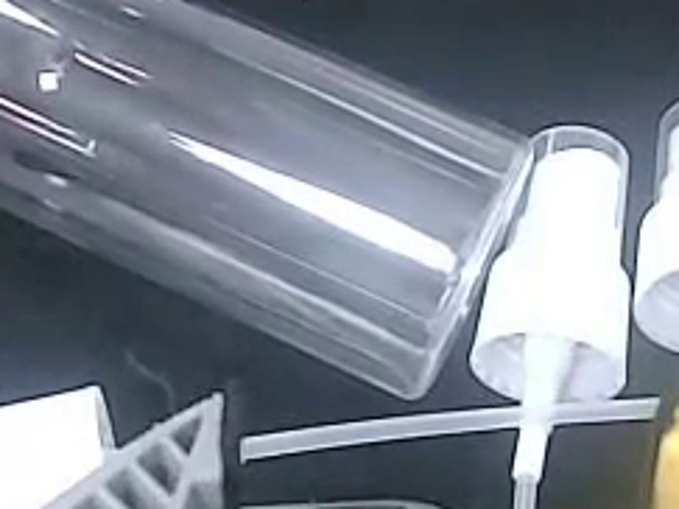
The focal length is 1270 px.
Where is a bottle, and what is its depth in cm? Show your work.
Pixel: (236, 163)
Endpoints: (86, 246), (192, 3)
Apparent size = √((192 - 86)² + (246 - 3)²) = 265 px
True size ≈ 4.2 cm
Distance from the camera = focal length × true size / apparent size = 1270 × 4.2 / 265 = 20.1 cm
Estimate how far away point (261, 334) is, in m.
0.210
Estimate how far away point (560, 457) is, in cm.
20.4
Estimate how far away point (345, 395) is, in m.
0.206
